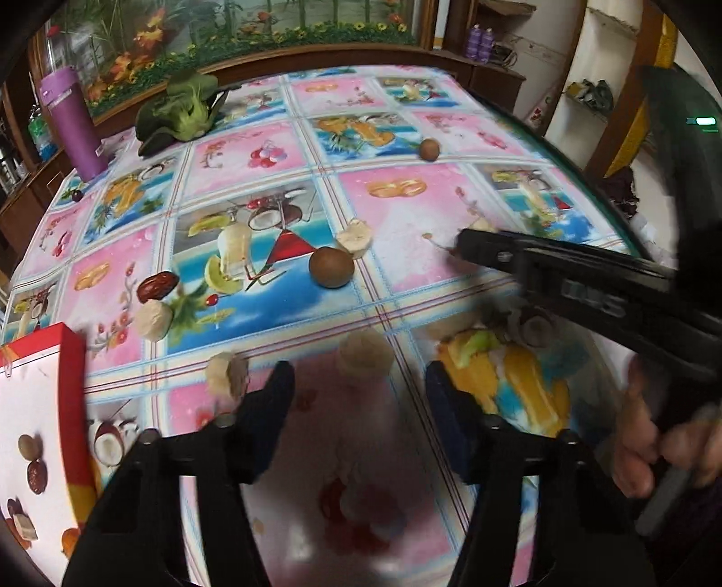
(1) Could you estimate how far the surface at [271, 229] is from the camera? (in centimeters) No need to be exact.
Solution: 19 cm
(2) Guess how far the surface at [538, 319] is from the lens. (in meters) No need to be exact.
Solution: 0.16 m
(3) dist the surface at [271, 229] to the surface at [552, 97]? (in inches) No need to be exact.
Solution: 56 in
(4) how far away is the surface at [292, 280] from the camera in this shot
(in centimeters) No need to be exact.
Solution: 17 cm
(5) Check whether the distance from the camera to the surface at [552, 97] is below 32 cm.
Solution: no
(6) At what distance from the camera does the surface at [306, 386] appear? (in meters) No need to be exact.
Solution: 0.13 m
